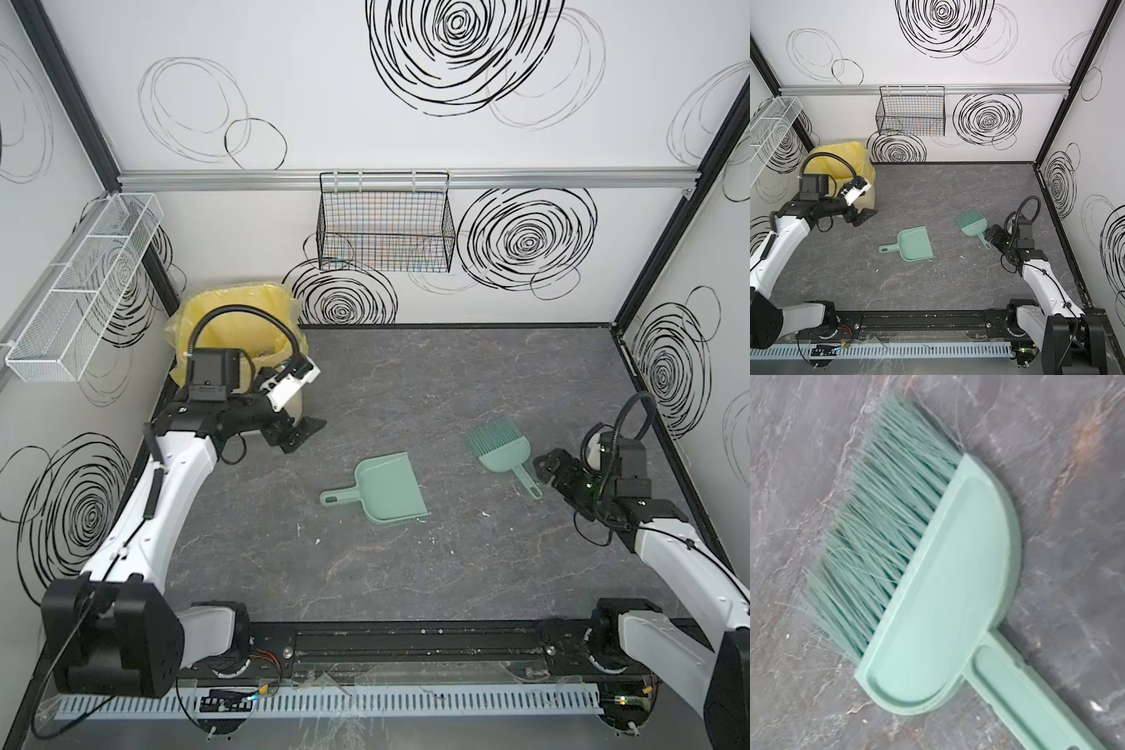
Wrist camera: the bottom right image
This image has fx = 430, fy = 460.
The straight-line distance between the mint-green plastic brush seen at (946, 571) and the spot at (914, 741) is three inches.
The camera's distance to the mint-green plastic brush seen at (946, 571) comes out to eight inches.
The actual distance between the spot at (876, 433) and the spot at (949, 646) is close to five inches.
